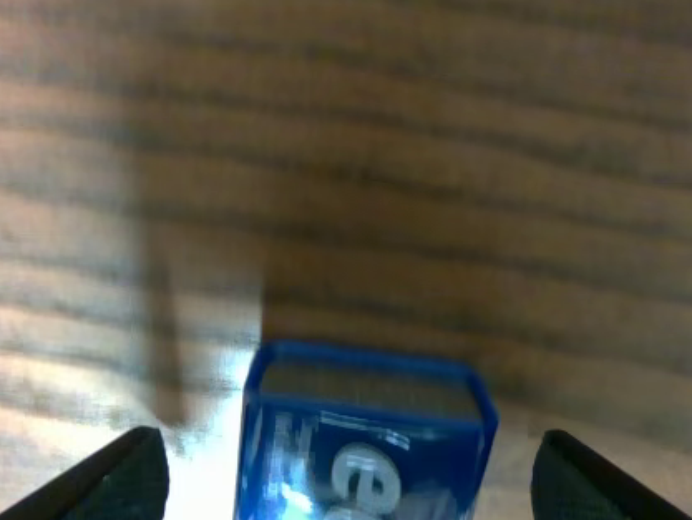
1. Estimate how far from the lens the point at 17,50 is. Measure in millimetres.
84 millimeters
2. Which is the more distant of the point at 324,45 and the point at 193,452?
The point at 193,452
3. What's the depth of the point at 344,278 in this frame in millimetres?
94 millimeters
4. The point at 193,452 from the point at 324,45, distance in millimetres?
79 millimeters
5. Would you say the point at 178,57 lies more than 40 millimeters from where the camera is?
Yes
